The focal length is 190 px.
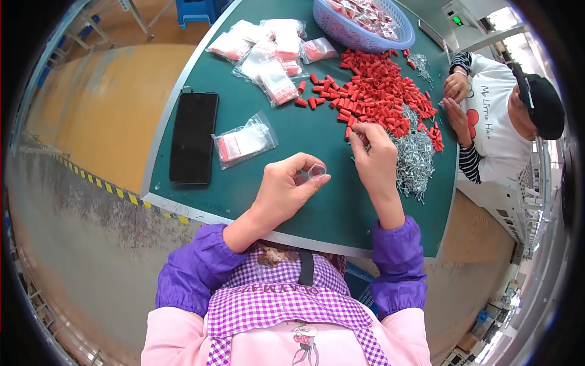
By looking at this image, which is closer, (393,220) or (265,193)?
(265,193)

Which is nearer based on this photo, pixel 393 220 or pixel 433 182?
pixel 393 220

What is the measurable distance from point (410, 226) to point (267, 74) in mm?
364

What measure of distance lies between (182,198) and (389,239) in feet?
1.171

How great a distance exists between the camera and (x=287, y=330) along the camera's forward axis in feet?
0.600

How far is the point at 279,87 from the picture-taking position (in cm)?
29.4

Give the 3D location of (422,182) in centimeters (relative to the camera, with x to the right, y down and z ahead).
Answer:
(32.4, -2.1, 38.4)

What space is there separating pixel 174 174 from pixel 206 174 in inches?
2.38

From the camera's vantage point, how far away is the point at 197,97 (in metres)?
0.269

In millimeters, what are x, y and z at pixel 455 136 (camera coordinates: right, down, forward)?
(554, -184, 430)

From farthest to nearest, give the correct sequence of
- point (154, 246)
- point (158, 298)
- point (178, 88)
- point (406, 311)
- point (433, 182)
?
point (154, 246), point (433, 182), point (178, 88), point (406, 311), point (158, 298)

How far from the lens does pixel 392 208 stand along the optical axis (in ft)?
0.875

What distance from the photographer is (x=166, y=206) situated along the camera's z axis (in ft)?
0.917

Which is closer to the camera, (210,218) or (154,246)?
(210,218)

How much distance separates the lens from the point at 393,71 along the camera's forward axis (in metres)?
0.324

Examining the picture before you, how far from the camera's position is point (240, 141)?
0.289 metres

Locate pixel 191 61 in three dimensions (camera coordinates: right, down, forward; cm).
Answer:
(-20.2, -26.2, 26.8)

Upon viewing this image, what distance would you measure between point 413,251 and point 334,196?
0.581 ft

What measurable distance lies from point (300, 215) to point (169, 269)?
241mm

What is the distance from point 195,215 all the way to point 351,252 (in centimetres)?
32.3

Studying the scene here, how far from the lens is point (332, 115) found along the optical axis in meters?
0.338

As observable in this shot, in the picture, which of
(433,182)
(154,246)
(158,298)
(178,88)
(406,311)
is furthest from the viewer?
(154,246)

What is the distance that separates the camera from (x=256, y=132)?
0.295 m
